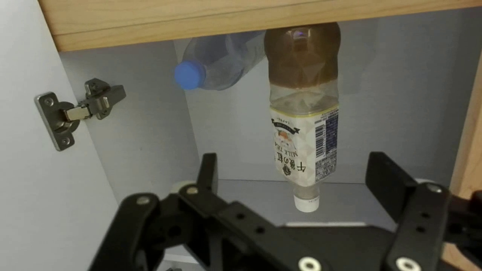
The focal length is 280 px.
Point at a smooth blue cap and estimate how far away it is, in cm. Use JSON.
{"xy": [189, 72], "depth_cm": 29.1}
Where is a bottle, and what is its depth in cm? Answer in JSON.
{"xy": [302, 47], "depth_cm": 24.0}
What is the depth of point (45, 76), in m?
0.282
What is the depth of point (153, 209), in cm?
10.1
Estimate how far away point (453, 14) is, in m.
0.426
